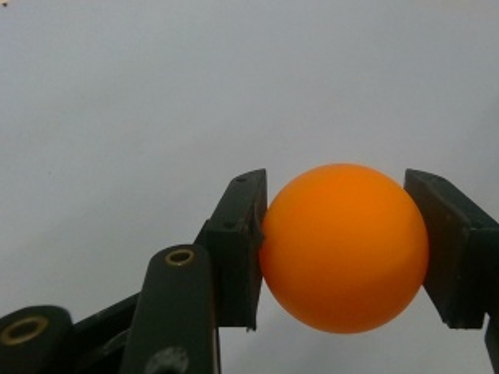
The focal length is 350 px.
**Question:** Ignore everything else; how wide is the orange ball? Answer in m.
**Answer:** 0.041

